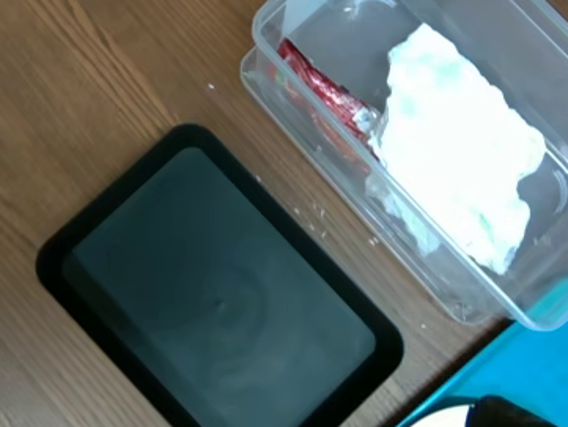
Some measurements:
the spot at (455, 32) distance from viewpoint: 501 millimeters
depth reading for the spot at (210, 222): 454 millimeters
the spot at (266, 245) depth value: 459 millimeters
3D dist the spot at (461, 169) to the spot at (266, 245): 183 millimeters
